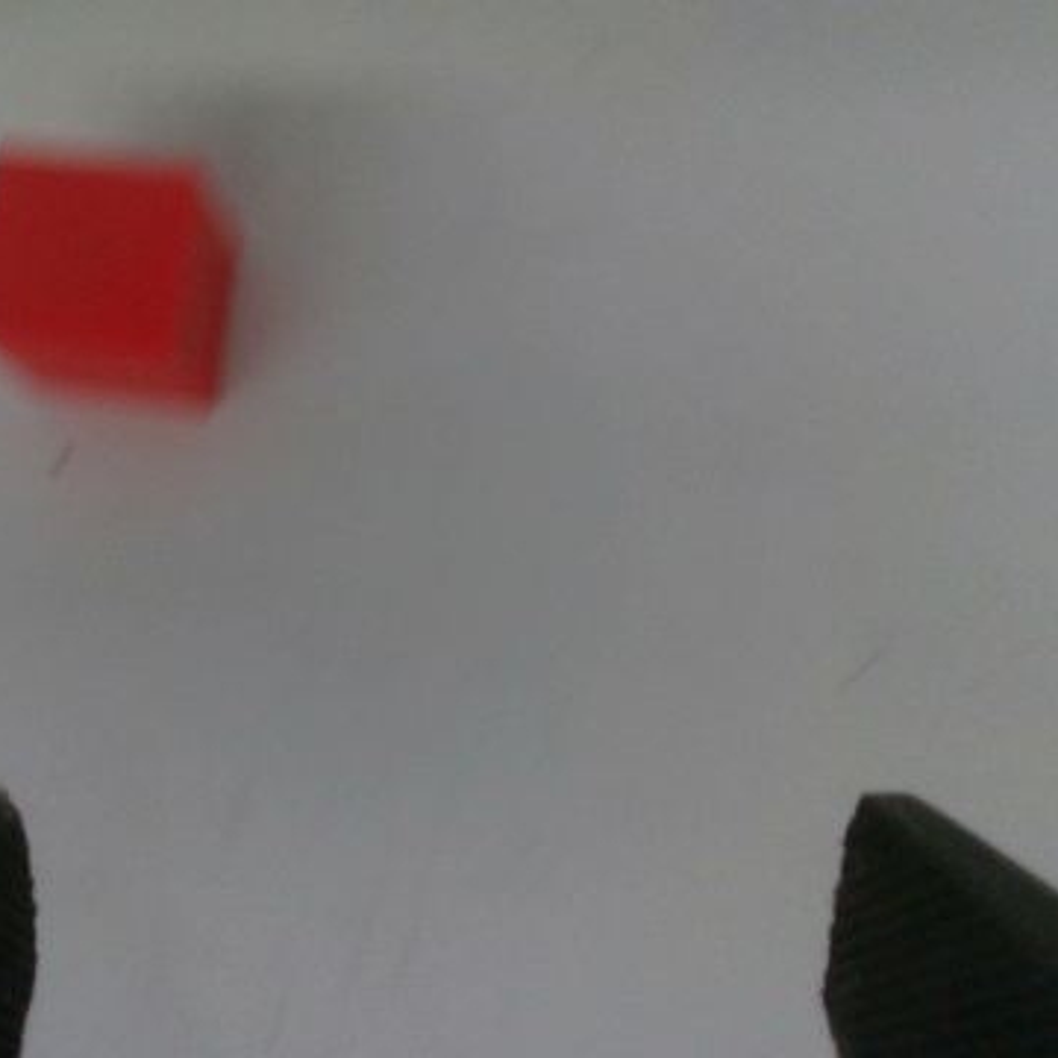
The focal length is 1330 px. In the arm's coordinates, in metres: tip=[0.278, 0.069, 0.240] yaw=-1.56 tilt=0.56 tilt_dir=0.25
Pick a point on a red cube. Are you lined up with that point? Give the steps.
Red cube: pixel (104, 248)
Going straight down, the gripper lands at: (515, 817)
Error right in the image: about -0.088 m
Error up in the image: about 0.125 m
Image right, in the arm's axes = (cos(yaw), sin(yaw)) = (cos(-1.56), sin(-1.56)) = (0.011, -1.000)
Image up, in the arm's axes = (-sin(yaw), cos(yaw)) = (1.000, 0.011)
Move = error right * image right + error up * image up = -0.088 * (0.011, -1.000) + 0.125 * (1.000, 0.011) = (0.124, 0.089) m
Target = tip + move = (0.278, 0.069) + (0.124, 0.089) = (0.402, 0.158) m
Length of the move = sqrt(0.124^2 + 0.089^2) = 0.153 m
Lined up (within 0.02 m)? 0.153 >= 0.02, so no
